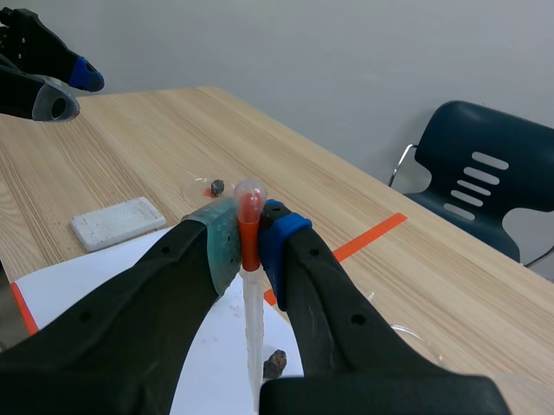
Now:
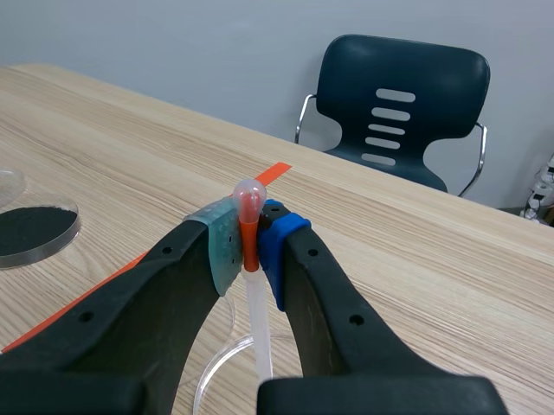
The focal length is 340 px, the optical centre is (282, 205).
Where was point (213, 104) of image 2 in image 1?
[325, 133]
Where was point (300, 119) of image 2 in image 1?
[399, 164]
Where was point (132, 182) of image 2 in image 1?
[302, 207]
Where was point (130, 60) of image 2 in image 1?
[269, 88]
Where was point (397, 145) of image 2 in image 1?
[480, 203]
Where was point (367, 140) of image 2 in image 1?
[452, 192]
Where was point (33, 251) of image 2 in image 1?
hidden
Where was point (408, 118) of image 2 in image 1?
[497, 182]
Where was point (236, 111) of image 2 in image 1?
[342, 143]
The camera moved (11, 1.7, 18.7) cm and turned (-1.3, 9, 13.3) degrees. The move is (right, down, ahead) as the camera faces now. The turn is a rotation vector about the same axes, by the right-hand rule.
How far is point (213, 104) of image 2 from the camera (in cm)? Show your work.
Match in image 1: (325, 133)
Lens distortion: small
Without the rotation = (325, 133) rotated by (1.3, -9, -13.3) degrees = (253, 123)
Disparity in x = 253 − 213 = 40 px
Pixels from centre = 253 − 282 = -29 px
Depth = (focal length × move right − pixels from centre × move ahead) ÷ disparity = (340 × 11 − (-29) × 18.7) ÷ 40 = (3740 − (-542.3)) ÷ 40 = 4282.3 ÷ 40 = 107.1 cm
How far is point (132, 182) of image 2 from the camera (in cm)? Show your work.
Match in image 1: (302, 207)
Lens distortion: small
Without the rotation = (302, 207) rotated by (1.3, -9, -13.3) degrees = (248, 201)
Disparity in x = 248 − 132 = 116 px
Pixels from centre = 248 − 282 = -34 px
Depth = (focal length × move right − pixels from centre × move ahead) ÷ disparity = (340 × 11 − (-34) × 18.7) ÷ 116 = (3740 − (-635.8)) ÷ 116 = 4375.8 ÷ 116 = 37.7 cm
